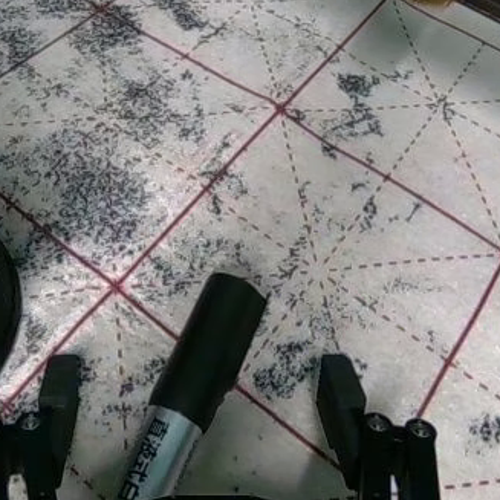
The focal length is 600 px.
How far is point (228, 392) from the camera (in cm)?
17.9
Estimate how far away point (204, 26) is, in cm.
27.3
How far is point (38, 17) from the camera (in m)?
0.273
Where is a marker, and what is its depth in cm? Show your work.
Position in the image: (207, 360)
Opposite edges: (157, 382), (215, 410)
Size in pixels = √((215 - 157)² + (410 - 382)²) = 64 px
Real size ≈ 1.8 cm
Depth = focal length × real size / size in pixels = 600 × 1.8 / 64 = 16.9 cm
